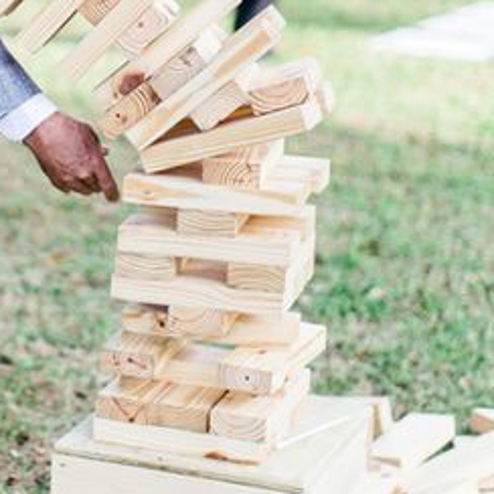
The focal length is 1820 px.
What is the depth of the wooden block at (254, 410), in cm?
339.8
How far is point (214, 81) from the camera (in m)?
3.33
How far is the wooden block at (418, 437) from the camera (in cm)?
435.9
